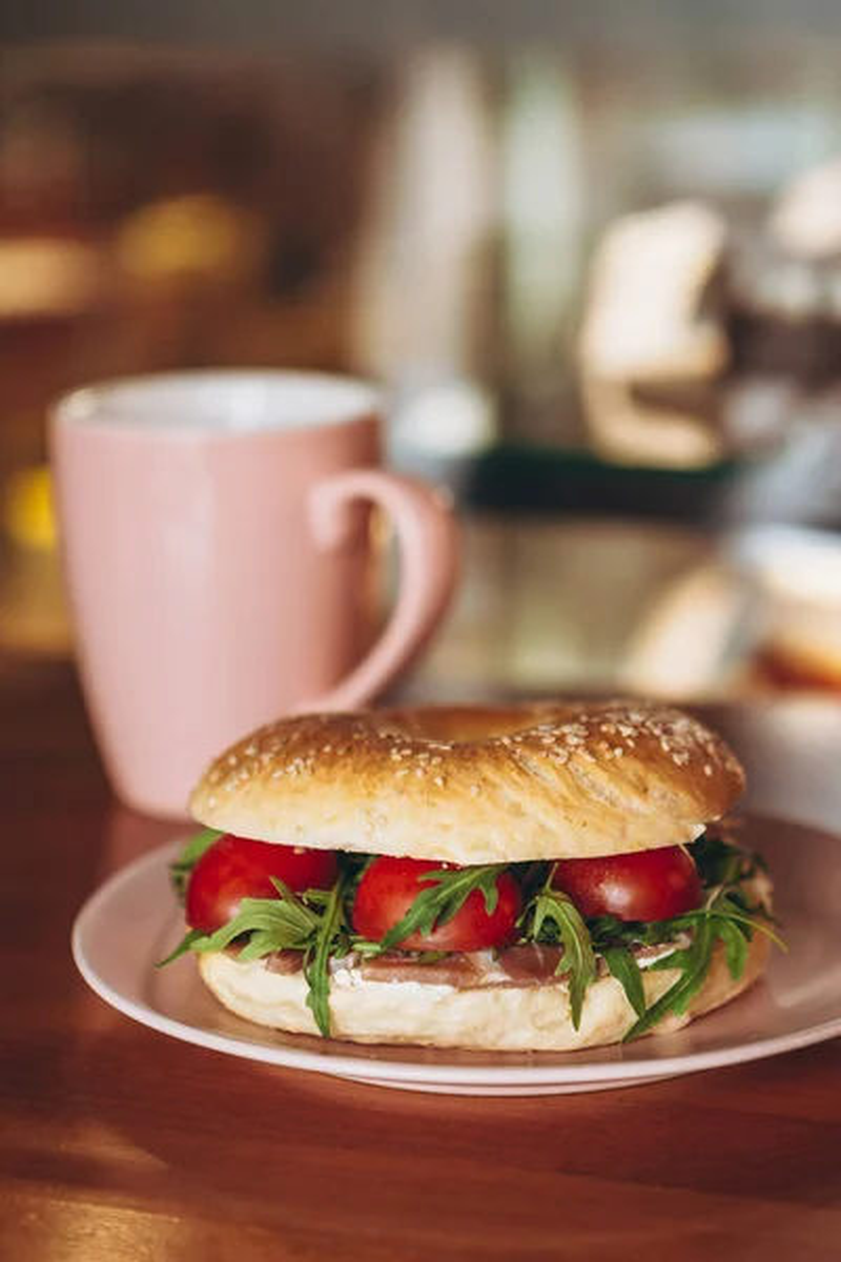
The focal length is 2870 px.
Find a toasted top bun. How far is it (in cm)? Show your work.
Position in the image: (476, 783)
Opposite edges: (194, 791), (741, 775)
Span in pixels = √((741 - 194)² + (791 - 775)²) = 547 px
True span ≈ 10.9 cm
Depth = focal length × true span / span in pixels = 2870 × 10.9 / 547 = 57.2 cm
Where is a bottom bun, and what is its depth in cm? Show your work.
Position in the image: (463, 1006)
Opposite edges: (211, 989), (741, 993)
Span in pixels = √((741 - 211)² + (993 - 989)²) = 530 px
True span ≈ 10.1 cm
Depth = focal length × true span / span in pixels = 2870 × 10.1 / 530 = 54.7 cm
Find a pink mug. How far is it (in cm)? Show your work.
Position in the image: (232, 562)
Opposite edges: (139, 806), (303, 373)
Span in pixels = √((303 - 139)² + (806 - 373)²) = 463 px
True span ≈ 11.3 cm
Depth = focal length × true span / span in pixels = 2870 × 11.3 / 463 = 70.0 cm
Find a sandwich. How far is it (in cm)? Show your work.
Position in the image: (474, 876)
Opposite edges: (175, 876), (768, 876)
Span in pixels = 768 - 175 = 593 px
True span ≈ 11.6 cm
Depth = focal length × true span / span in pixels = 2870 × 11.6 / 593 = 56.1 cm
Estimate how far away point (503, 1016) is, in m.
0.547
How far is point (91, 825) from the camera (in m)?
0.711
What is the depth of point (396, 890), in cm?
55.8
